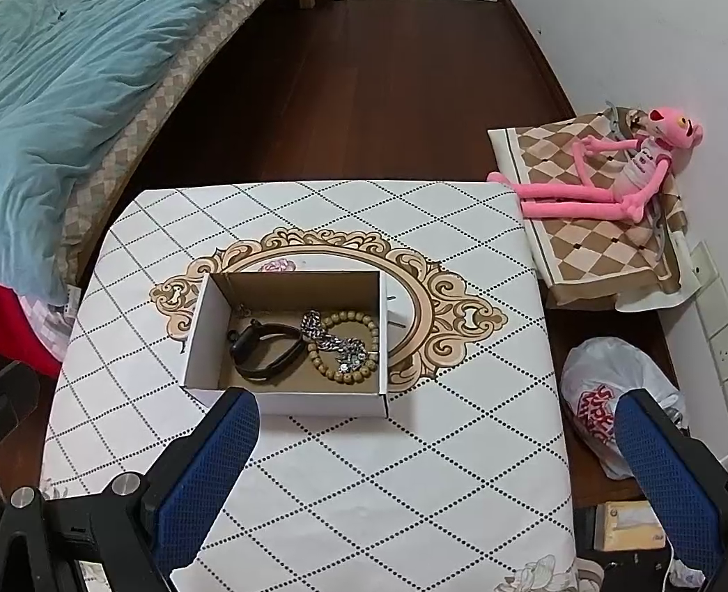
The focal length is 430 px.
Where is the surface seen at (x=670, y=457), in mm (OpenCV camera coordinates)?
(65, 37, 71)

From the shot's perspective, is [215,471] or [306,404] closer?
[215,471]

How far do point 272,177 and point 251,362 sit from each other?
909mm

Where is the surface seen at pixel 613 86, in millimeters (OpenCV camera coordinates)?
(649, -562, 905)

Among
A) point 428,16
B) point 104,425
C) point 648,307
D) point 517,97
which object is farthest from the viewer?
point 428,16

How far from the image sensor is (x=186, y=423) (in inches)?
15.70

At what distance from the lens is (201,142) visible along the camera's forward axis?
134.3 centimetres

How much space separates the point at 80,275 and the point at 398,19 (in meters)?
1.904

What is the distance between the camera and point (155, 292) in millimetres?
486

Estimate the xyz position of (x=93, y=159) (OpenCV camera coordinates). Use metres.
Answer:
(-0.476, -0.218, 0.604)

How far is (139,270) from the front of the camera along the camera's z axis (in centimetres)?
50.7

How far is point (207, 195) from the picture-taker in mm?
565

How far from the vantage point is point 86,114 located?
1.877 ft

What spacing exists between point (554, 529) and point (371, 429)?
0.192 meters

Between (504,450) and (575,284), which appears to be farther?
(575,284)

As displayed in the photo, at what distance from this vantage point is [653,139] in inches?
25.97

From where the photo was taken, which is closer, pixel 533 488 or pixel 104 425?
pixel 533 488

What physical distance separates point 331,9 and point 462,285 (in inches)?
84.16

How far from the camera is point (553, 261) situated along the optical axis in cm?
73.7

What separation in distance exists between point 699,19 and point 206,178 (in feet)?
4.425

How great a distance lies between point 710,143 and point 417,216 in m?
0.581

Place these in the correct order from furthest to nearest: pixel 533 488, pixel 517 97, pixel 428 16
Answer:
pixel 428 16, pixel 517 97, pixel 533 488

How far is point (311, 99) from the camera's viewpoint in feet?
4.694
